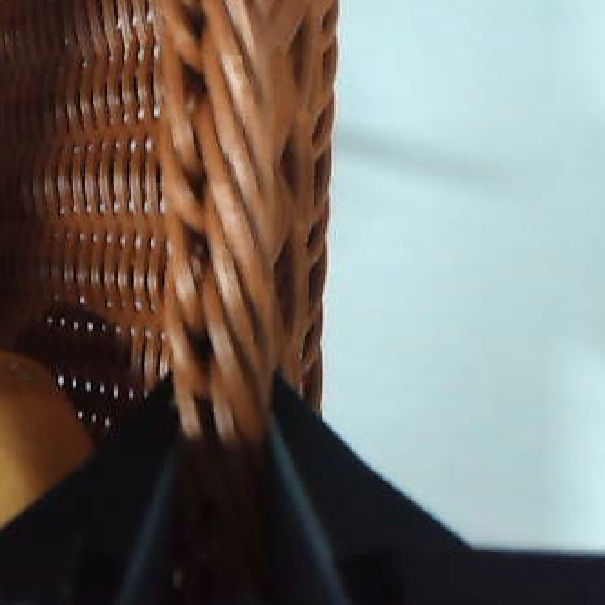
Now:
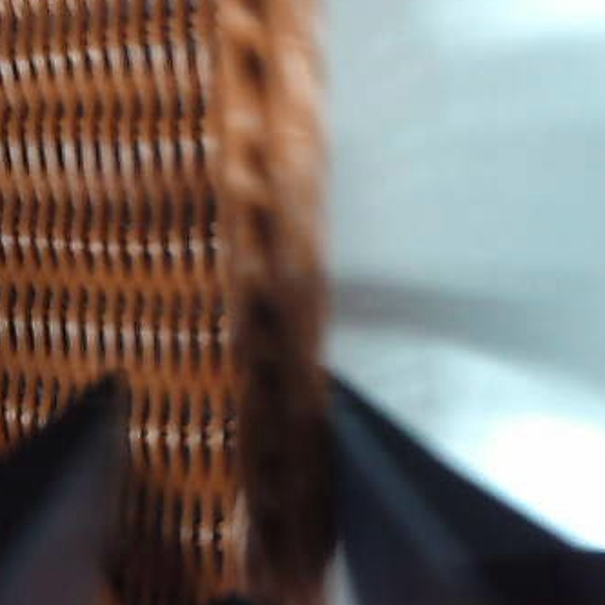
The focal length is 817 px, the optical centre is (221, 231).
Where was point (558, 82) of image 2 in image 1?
out of view
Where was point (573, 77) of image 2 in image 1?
out of view
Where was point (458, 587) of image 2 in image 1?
on the gripper
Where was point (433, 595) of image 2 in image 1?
on the gripper
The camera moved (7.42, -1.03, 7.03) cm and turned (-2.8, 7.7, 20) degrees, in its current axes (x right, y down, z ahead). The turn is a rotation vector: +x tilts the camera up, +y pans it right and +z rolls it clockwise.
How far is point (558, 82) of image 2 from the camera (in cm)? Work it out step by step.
Same point in image 1: out of view, so can't triangulate
Estimated depth ≈ 15.8 cm
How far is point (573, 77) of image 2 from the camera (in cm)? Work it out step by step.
Same point in image 1: out of view, so can't triangulate
Estimated depth ≈ 15.7 cm
